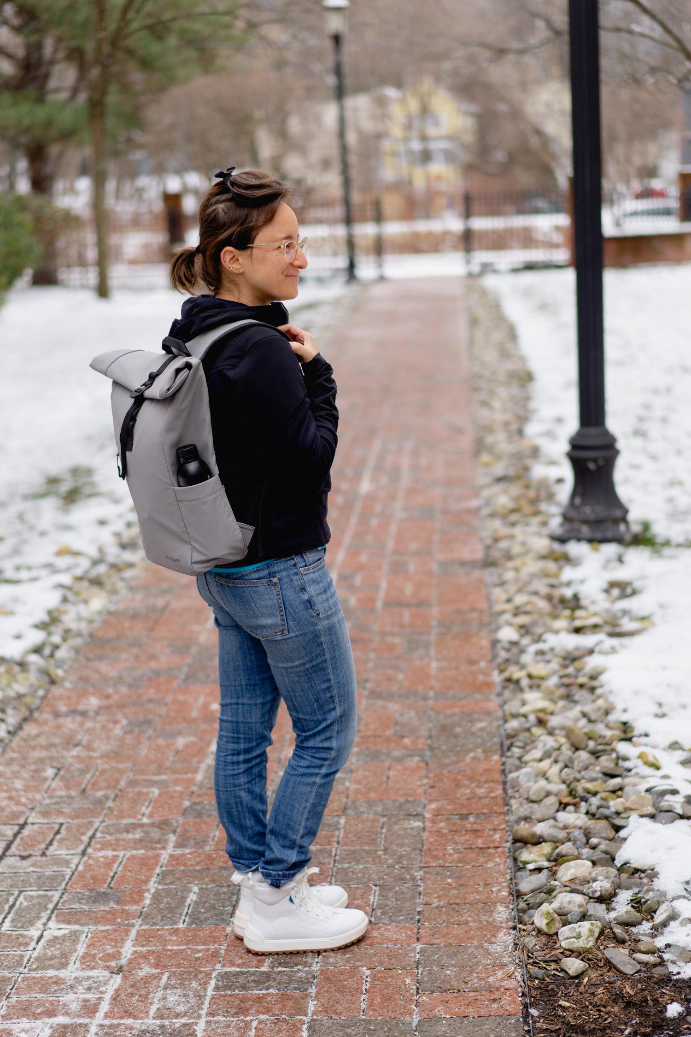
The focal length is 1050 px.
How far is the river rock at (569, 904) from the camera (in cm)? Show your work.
Endpoints: (550, 905), (587, 909)
True size ≈ 9.5 cm
Size in the image = √((587 − 550)² + (909 − 905)²) = 37 px
Depth = focal length × true size ÷ size in the image = 1050 × 9.5 ÷ 37 = 269.6 cm
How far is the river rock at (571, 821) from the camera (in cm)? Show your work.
Endpoints: (554, 818), (589, 823)
True size ≈ 10.1 cm
Size in the image = √((589 − 554)² + (823 − 818)²) = 35 px
Depth = focal length × true size ÷ size in the image = 1050 × 10.1 ÷ 35 = 303.0 cm
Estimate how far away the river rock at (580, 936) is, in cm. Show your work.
Endpoints: (557, 937), (603, 929)
True size ≈ 11.2 cm
Size in the image = √((603 − 557)² + (937 − 929)²) = 47 px
Depth = focal length × true size ÷ size in the image = 1050 × 11.2 ÷ 47 = 250.2 cm
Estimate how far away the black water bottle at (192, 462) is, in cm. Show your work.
Endpoints: (193, 443), (193, 485)
True size ≈ 8.3 cm
Size in the image = 485 − 443 = 42 px
Depth = focal length × true size ÷ size in the image = 1050 × 8.3 ÷ 42 = 207.5 cm
